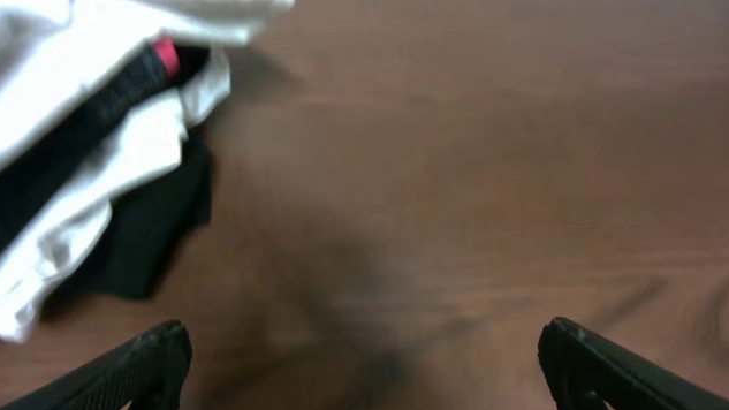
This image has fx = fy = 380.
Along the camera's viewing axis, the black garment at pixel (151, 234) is 19.3 cm out.
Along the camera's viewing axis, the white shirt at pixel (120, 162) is 16.7 cm out.
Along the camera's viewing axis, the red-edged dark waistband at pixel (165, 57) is 16.5 cm out.
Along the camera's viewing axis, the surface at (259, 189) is 24.9 cm out.
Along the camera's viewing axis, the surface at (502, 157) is 28.5 cm out.
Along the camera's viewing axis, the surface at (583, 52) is 38.2 cm out.
